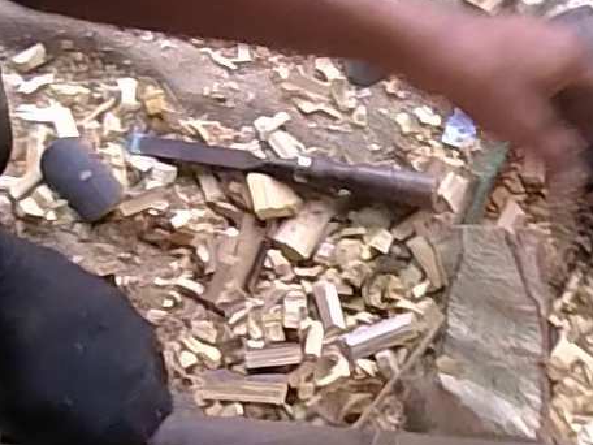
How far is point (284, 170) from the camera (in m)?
0.558
